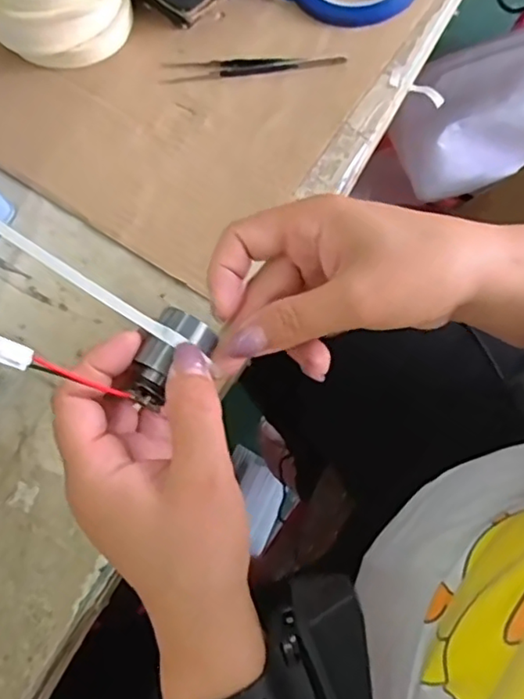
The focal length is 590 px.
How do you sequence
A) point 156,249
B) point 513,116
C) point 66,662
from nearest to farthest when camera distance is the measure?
point 66,662, point 156,249, point 513,116

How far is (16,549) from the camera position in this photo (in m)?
0.34

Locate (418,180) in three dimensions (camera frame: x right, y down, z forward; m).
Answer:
(0.258, -0.281, 1.002)

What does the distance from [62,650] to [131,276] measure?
0.23m

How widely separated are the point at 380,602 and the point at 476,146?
0.80m

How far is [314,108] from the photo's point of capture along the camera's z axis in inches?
16.69

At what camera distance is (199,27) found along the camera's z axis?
451 mm

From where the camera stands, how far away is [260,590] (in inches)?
21.41

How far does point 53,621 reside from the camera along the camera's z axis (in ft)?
1.10

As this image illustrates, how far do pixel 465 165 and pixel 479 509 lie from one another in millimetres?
740

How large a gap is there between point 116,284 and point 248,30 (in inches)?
8.58

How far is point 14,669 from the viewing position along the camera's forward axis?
1.071 ft

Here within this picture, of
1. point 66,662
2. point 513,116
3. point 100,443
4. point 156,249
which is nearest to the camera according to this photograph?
point 100,443

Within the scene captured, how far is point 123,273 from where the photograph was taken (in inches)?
15.61

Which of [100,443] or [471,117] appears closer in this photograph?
[100,443]

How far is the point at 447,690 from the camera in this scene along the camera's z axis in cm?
27.3

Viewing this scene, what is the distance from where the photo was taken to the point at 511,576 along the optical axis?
287 mm

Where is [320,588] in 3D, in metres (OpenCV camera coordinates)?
(0.025, 0.105, 0.261)

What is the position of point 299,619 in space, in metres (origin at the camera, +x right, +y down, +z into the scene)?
(0.016, 0.114, 0.250)

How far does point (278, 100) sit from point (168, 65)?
0.09 meters

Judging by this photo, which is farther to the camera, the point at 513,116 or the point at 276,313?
the point at 513,116

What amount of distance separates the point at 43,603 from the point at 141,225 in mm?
245

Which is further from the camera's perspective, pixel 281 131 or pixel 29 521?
pixel 281 131
